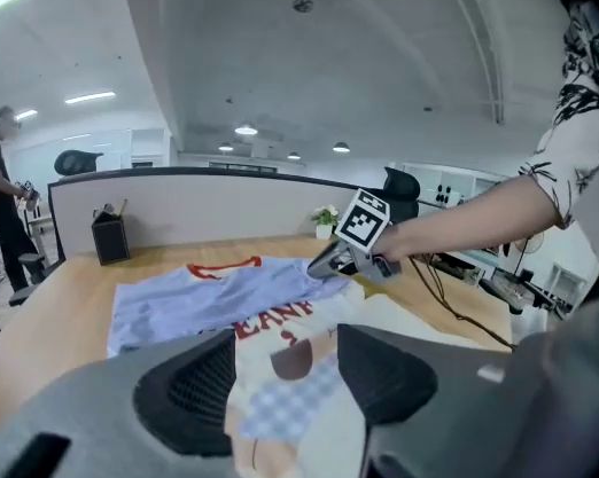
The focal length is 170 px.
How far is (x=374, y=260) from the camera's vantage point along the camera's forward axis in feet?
0.988

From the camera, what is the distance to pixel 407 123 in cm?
412.1

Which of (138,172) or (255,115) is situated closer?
(138,172)

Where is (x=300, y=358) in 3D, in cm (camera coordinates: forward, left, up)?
(19.6, -0.3, -15.3)

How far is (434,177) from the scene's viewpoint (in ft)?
14.692

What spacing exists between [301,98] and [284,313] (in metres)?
5.209

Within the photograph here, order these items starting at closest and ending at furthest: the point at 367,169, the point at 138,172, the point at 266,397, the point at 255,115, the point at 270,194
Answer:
the point at 266,397 < the point at 138,172 < the point at 270,194 < the point at 255,115 < the point at 367,169

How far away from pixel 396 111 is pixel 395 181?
489.3 centimetres

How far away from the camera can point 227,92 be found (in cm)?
329.2

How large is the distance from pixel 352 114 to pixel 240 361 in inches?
238.24

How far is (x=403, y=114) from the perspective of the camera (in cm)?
394.7

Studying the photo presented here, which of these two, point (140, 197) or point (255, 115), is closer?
point (140, 197)

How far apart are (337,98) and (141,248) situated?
5182 millimetres

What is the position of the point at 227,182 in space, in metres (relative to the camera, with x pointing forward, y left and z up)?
(0.553, 0.244, 0.197)

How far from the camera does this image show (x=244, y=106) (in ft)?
13.250

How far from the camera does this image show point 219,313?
0.821ft

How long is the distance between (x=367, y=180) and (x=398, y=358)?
652.0cm

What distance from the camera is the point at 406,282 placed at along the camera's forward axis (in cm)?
46.6

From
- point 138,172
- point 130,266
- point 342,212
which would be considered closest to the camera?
point 130,266

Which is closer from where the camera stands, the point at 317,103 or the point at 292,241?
the point at 292,241

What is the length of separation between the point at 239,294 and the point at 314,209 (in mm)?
591

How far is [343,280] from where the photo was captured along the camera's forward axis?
379mm

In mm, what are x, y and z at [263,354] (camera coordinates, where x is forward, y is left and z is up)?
(195, 44, -150)
